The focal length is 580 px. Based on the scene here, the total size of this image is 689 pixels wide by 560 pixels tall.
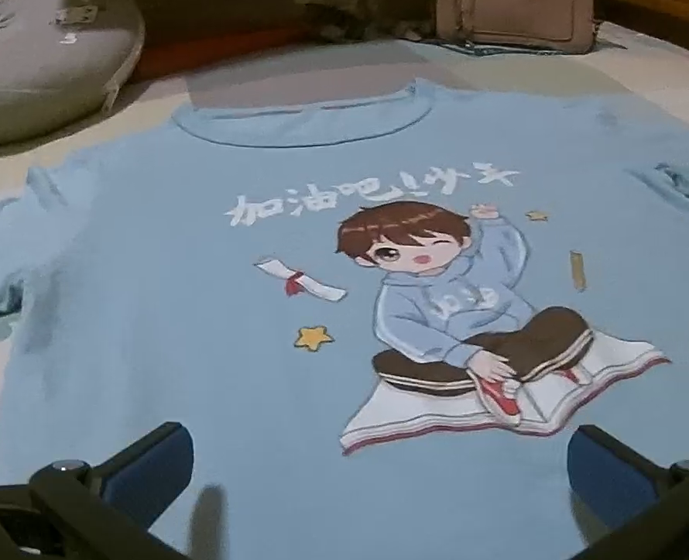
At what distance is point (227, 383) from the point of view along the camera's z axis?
0.195 meters

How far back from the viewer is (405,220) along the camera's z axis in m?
0.283

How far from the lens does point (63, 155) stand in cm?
39.0

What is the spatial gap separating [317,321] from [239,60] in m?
0.449

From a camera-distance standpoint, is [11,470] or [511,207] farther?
[511,207]

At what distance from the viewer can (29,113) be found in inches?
16.08

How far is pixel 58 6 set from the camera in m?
0.509

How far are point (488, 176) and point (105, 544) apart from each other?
0.971ft

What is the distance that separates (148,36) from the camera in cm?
62.7

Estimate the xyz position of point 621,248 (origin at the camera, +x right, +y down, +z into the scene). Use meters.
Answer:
(0.134, -0.016, 0.258)

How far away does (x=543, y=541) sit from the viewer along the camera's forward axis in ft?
0.457

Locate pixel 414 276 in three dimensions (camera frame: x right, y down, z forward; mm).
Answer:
(30, -1, 243)

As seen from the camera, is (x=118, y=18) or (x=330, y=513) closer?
(x=330, y=513)

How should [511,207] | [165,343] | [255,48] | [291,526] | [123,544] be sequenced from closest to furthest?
[123,544]
[291,526]
[165,343]
[511,207]
[255,48]

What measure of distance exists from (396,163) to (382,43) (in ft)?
1.124

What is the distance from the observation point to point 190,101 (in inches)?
18.33

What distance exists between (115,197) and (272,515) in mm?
234

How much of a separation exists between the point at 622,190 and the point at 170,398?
0.271 meters

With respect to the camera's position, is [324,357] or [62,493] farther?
[324,357]

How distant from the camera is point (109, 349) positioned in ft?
0.689

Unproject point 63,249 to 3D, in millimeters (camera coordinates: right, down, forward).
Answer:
(-147, -17, 275)

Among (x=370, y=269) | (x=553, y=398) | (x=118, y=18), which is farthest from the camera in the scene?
(x=118, y=18)

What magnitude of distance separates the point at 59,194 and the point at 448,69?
0.374 metres
